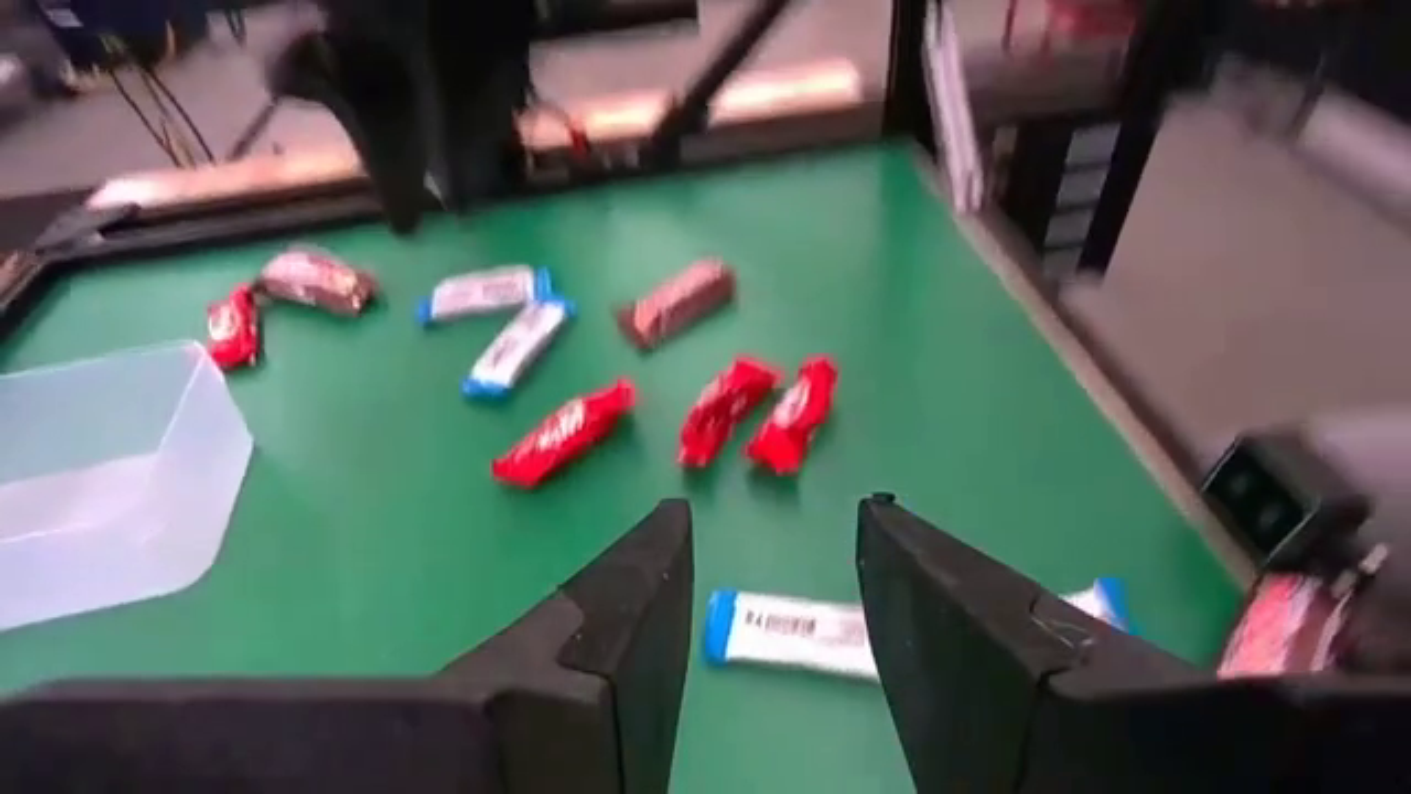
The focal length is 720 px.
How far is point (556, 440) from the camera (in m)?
0.376
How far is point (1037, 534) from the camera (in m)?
0.328
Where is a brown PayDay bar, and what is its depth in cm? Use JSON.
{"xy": [693, 294], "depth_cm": 45.5}
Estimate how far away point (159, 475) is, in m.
0.322
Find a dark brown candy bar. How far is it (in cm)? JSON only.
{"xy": [305, 276], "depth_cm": 50.1}
